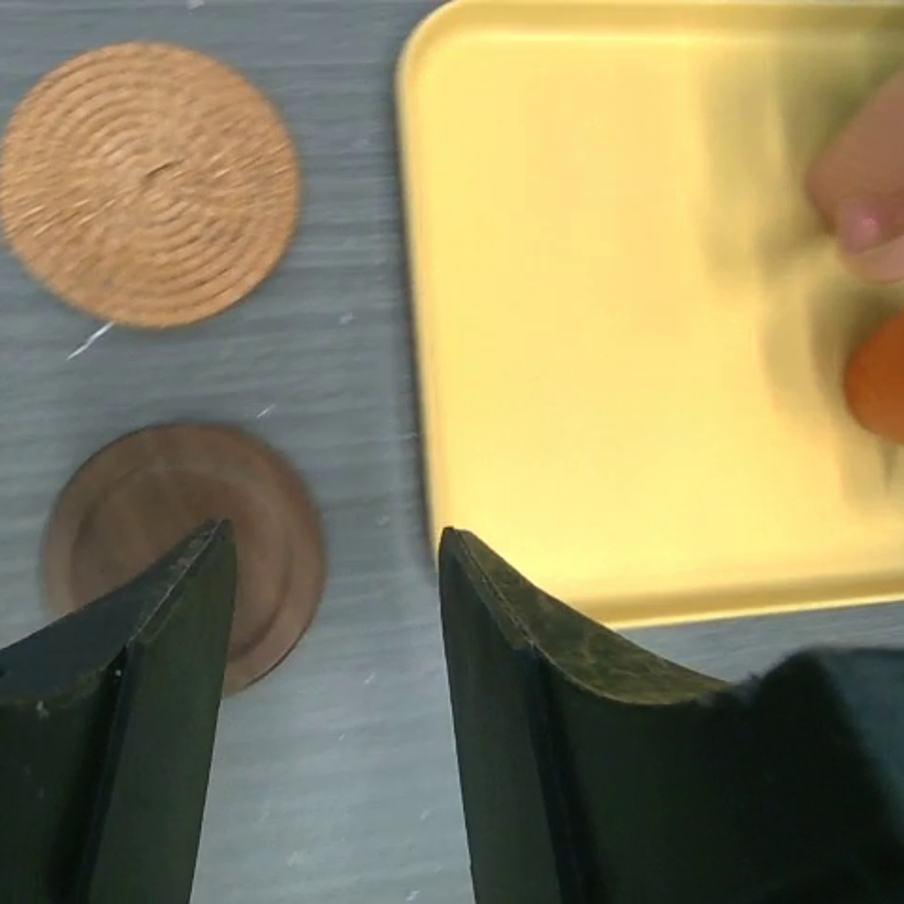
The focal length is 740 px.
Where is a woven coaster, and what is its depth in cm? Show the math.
Position in the image: (145, 177)
Endpoints: (31, 93), (264, 274)
Apparent size = √((264 − 31)² + (274 − 93)²) = 295 px
Physical size ≈ 9.8 cm
Distance from the camera = focal length × physical size ÷ apparent size = 740 × 9.8 ÷ 295 = 24.6 cm
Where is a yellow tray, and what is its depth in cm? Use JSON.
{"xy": [639, 311], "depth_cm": 26.6}
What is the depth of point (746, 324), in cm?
27.1
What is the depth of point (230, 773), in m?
0.241
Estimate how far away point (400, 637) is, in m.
0.250
